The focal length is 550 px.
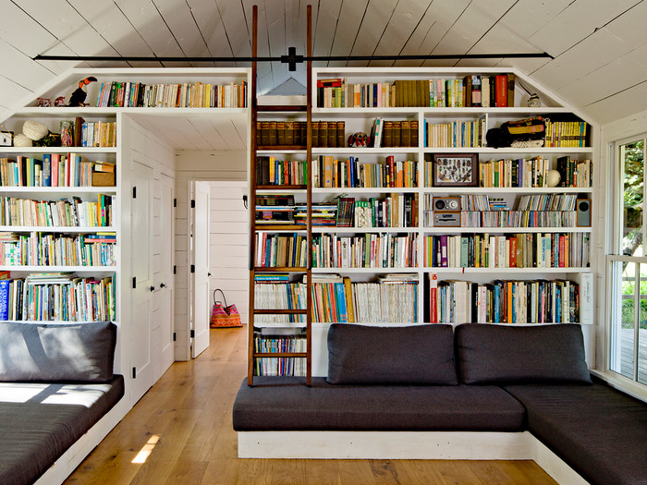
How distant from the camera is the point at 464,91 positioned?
439 centimetres

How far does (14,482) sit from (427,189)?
3266 millimetres

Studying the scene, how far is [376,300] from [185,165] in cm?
310

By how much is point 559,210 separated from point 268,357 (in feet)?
8.35

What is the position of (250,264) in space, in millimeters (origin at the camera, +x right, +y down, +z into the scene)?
(-537, 164, 4020)

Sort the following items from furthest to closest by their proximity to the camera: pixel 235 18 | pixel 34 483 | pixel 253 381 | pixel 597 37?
pixel 235 18, pixel 253 381, pixel 597 37, pixel 34 483

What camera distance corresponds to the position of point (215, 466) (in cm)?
341

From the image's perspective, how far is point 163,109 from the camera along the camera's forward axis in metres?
4.26

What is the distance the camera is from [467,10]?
3731mm

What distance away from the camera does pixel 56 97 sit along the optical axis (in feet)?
14.1

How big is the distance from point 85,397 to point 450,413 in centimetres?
240

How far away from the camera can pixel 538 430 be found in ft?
11.2

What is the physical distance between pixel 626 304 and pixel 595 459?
5.56ft

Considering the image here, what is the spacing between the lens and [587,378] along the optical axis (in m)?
4.04

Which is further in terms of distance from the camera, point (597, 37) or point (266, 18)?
point (266, 18)

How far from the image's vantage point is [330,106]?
4318mm

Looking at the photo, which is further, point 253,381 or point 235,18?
point 235,18

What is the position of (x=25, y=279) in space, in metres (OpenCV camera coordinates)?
(-2.36, 0.29, 4.23)

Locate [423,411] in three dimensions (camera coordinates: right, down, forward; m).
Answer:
(0.65, 1.10, 3.56)

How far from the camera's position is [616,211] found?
14.0ft

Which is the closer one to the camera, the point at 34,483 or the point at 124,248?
the point at 34,483

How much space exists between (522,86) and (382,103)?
1117mm

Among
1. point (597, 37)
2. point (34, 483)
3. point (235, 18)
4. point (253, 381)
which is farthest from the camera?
point (235, 18)
